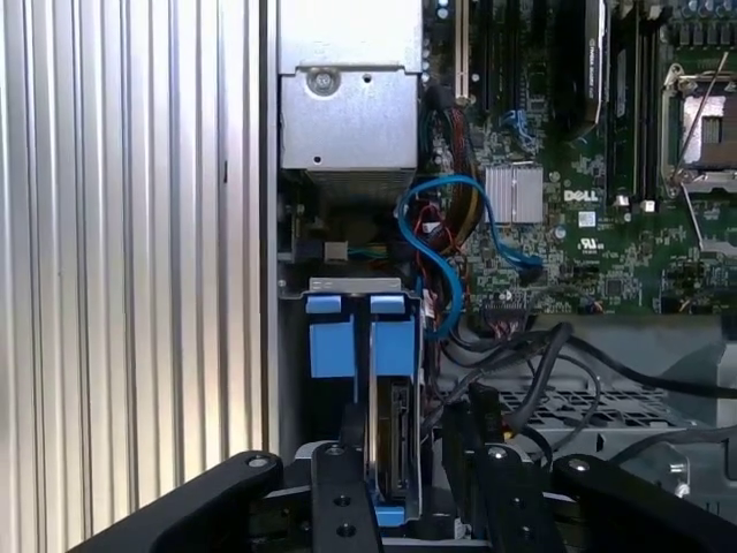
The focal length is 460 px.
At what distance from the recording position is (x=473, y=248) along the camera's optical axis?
35.2cm

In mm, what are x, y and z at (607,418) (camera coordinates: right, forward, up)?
(157, 296, -89)

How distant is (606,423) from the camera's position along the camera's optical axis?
28.7 centimetres

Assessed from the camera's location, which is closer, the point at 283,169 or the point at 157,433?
the point at 283,169

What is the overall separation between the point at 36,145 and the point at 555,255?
42.7 centimetres

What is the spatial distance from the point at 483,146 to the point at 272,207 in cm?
20.6

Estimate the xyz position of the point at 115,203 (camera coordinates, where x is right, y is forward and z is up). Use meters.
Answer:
(-0.206, 0.370, 0.065)

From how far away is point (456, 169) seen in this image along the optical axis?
288mm

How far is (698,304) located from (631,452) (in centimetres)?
16.2

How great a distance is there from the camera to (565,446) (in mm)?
279

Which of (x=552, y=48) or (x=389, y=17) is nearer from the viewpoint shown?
(x=389, y=17)

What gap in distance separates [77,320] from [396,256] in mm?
274

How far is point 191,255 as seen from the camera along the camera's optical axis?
1.228ft

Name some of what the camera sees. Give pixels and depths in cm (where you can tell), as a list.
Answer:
- disk (394,444): 22.8 cm
- motherboard (577,174): 35.0 cm
- blue cable (450,278)
- PSU box (347,116): 20.8 cm

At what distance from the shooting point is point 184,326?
0.376 meters

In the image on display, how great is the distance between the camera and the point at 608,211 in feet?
1.152

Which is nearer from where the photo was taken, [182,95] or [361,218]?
[361,218]

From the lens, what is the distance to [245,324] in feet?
1.238
